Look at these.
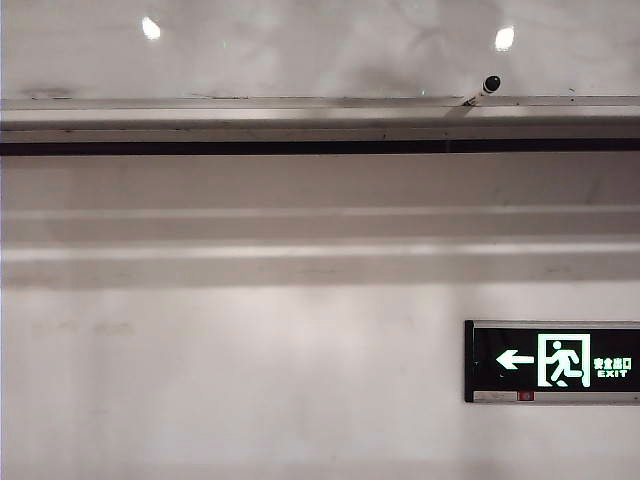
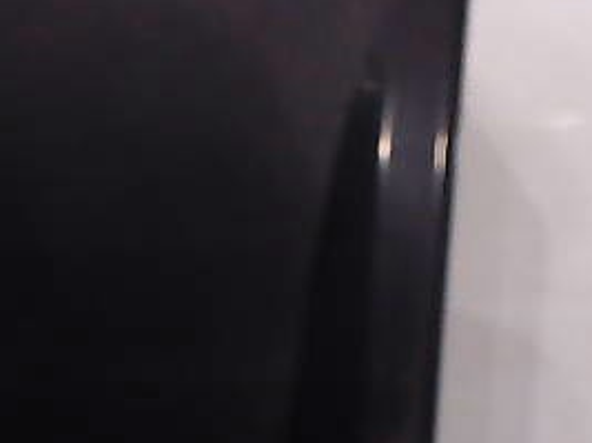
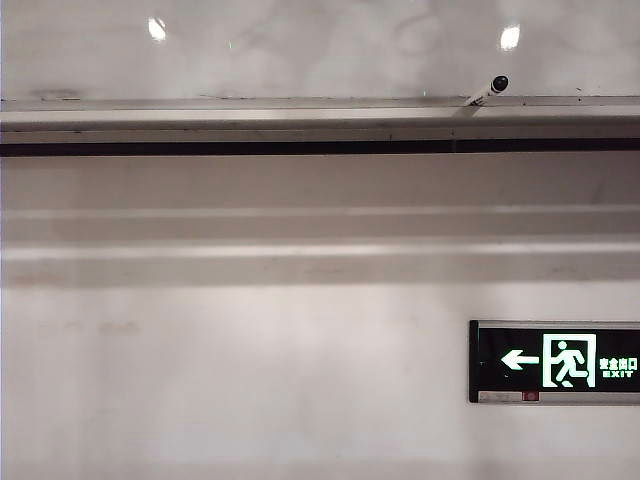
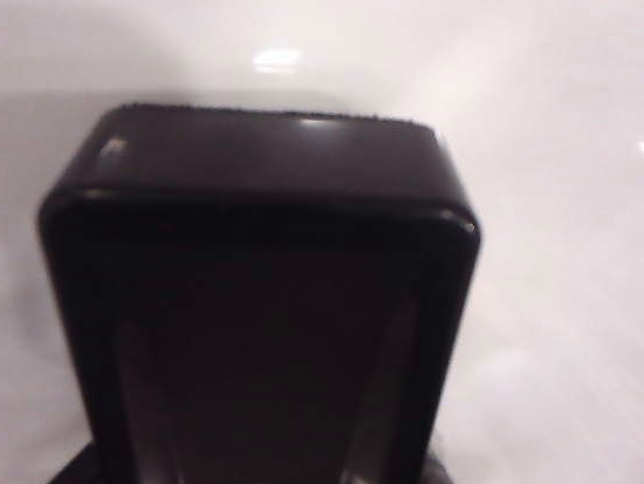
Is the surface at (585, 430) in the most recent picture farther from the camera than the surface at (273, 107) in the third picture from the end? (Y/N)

Y

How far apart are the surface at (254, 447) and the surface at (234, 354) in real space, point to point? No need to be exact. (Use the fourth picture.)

~2 cm

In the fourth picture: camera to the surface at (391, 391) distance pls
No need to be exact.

~8 cm

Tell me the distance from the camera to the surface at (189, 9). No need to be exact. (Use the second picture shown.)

~7 cm

